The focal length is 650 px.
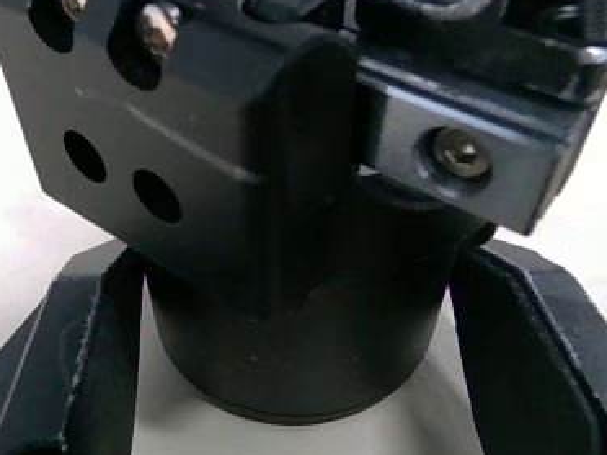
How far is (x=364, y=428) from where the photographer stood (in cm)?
10.1

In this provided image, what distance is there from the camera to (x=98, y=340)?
0.218 feet

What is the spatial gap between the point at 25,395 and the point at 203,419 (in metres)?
0.044

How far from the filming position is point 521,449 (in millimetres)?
73

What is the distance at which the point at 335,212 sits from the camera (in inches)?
2.39

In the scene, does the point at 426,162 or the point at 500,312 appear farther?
the point at 500,312

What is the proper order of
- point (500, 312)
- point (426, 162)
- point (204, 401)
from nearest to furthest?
point (426, 162), point (500, 312), point (204, 401)

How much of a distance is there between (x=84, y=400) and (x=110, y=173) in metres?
0.022

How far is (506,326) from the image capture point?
0.077 meters

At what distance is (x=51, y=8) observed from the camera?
0.058m

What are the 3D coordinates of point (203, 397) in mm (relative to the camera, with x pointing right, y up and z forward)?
(-16, -27, 101)

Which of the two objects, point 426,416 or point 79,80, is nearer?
point 79,80

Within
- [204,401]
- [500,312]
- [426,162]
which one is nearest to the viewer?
[426,162]

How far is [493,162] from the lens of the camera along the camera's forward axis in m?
0.054

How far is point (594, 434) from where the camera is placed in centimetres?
6.1

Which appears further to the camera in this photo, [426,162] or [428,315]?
[428,315]

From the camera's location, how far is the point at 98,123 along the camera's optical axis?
59 millimetres

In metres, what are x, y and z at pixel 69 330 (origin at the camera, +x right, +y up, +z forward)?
(-0.025, -0.011, 0.066)

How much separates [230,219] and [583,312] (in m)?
0.040

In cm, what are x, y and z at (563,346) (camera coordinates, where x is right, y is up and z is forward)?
(2.6, -1.2, 6.7)
